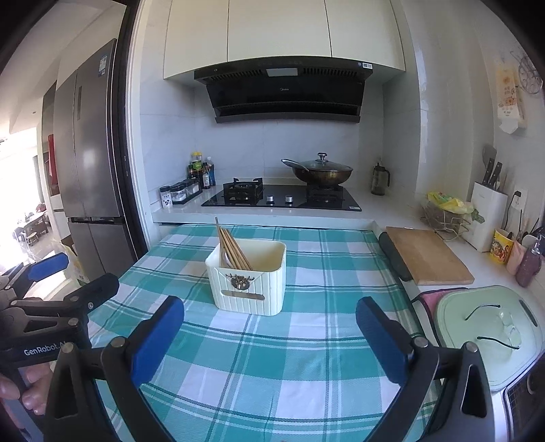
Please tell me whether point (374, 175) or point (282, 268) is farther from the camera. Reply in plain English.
Between point (374, 175) and point (282, 268), the greater distance from the camera belongs to point (374, 175).
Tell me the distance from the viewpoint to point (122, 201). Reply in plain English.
The camera sees point (122, 201) at a depth of 85.0 cm.
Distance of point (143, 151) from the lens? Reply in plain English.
The range from the camera to point (143, 151) is 80.8 cm.
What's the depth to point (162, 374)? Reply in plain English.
The estimated depth of point (162, 374) from the camera is 29.3 cm.
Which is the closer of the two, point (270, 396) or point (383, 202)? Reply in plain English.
Measured from the camera, the closer of point (270, 396) and point (383, 202) is point (270, 396).
